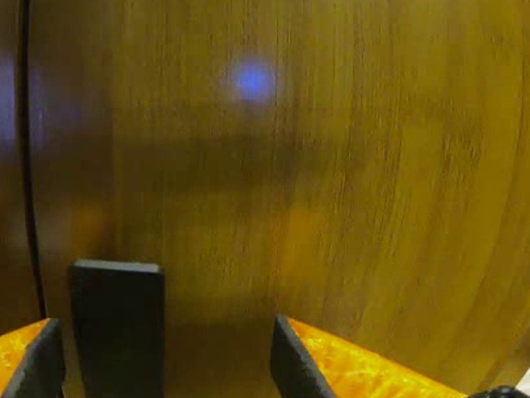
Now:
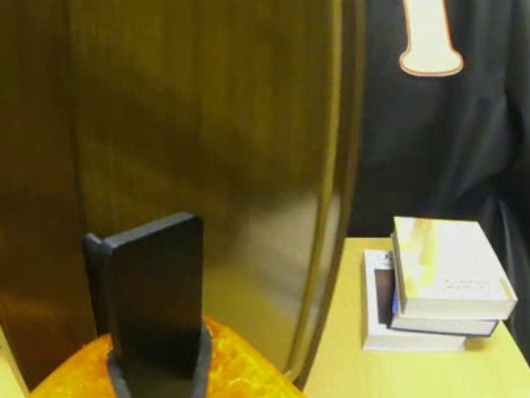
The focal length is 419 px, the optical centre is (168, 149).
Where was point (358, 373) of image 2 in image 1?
hidden
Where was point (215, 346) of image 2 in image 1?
moved
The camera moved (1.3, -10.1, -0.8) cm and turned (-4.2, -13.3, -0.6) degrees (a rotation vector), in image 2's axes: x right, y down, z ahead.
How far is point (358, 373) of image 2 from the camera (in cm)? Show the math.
In image 1: hidden, so can't triangulate
Depth by eye ≈ 38.7 cm
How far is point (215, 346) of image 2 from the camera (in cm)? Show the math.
In image 1: it moved, so can't triangulate
Depth by eye ≈ 11.4 cm
